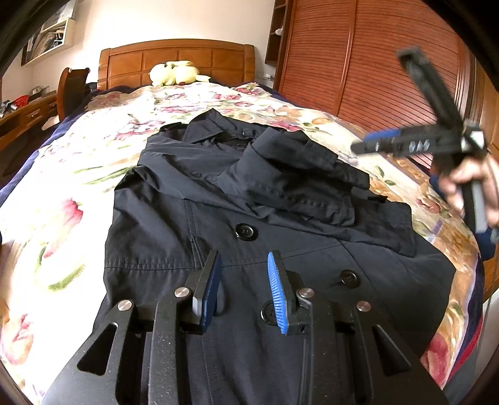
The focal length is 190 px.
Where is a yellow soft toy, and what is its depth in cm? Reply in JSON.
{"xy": [181, 72], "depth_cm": 110.3}
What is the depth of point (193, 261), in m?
0.175
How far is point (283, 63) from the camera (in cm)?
124.2
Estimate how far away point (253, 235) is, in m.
0.216
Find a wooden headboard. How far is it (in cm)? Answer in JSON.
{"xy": [229, 62], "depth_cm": 137.1}
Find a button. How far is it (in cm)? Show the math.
Location: (245, 231)
Edge pixels: (235, 232), (257, 232)
Size in the image = 257 - 235 = 22 px
Actual size ~ 2.5 cm
Distance = focal length * actual size / size in the image = 190 * 2.5 / 22 = 21.6 cm
